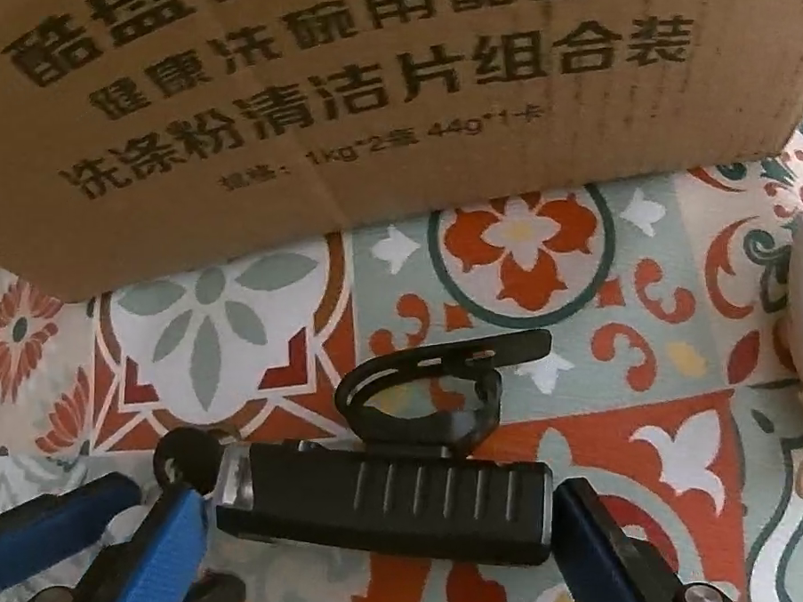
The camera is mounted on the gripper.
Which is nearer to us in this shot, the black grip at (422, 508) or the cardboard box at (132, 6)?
the cardboard box
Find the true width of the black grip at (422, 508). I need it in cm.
2.0 cm
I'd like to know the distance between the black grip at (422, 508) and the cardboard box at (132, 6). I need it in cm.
10.3 cm
